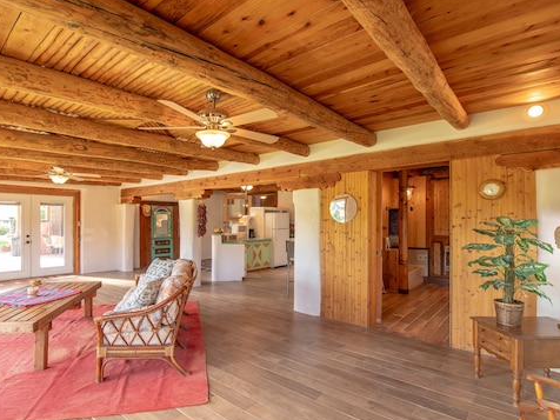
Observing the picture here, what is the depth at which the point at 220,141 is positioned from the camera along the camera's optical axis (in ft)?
9.70

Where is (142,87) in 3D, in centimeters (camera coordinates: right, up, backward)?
(-126, 111, -283)

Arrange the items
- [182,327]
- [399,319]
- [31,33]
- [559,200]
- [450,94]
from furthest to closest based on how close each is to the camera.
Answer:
[399,319] > [182,327] > [559,200] > [450,94] > [31,33]

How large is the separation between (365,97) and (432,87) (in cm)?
79

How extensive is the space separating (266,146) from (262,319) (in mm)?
2622

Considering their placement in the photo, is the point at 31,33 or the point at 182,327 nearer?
the point at 31,33

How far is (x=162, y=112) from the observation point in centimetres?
309

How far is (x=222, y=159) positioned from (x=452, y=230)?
337 cm

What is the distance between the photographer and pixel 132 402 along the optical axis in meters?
2.38

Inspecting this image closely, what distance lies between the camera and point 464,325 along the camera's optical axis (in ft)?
12.6

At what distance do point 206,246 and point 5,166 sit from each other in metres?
6.85

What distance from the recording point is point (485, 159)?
12.5 feet

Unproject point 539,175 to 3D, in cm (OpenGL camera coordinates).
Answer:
(263, 34, -354)

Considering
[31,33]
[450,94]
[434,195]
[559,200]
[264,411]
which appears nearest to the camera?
[31,33]

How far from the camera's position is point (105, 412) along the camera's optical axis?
7.36 ft

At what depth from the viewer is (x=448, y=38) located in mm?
2265

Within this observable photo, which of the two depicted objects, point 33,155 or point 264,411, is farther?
point 33,155

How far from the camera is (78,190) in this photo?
8255mm

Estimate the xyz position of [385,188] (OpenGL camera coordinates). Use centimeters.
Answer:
(220, 43, -704)

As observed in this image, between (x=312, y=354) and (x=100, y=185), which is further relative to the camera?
(x=100, y=185)

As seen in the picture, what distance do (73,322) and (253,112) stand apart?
13.0 ft

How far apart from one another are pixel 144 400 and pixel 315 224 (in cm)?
343

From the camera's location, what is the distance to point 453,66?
2.67 meters
